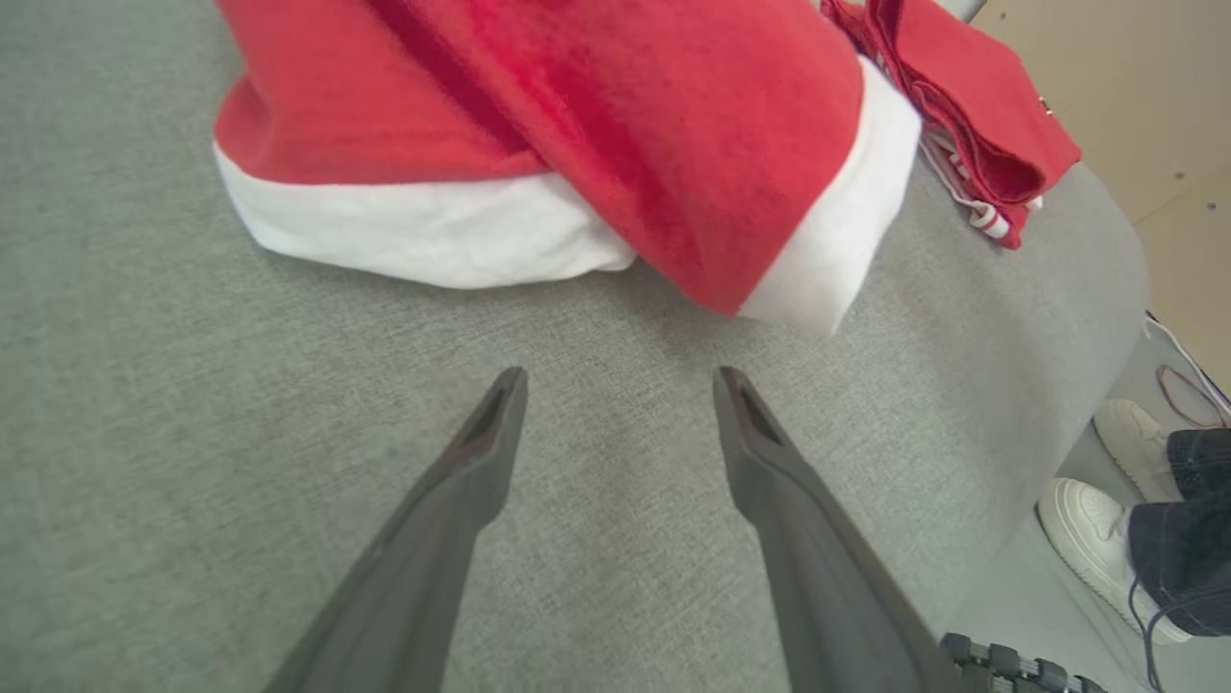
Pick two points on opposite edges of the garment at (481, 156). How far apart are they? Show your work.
Actual size ≈ 16.4 cm
Endpoints: (216, 150), (912, 166)
Apparent size = √((912 − 216)² + (166 − 150)²) = 696 px
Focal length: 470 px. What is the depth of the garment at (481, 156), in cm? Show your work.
Depth = focal length × actual size ÷ apparent size = 470 × 16.4 ÷ 696 = 11.1 cm
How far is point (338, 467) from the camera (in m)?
0.11
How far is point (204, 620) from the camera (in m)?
0.09
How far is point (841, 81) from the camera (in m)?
0.10
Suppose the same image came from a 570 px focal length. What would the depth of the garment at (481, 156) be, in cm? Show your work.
Depth = focal length × actual size ÷ apparent size = 570 × 16.4 ÷ 696 = 13.4 cm
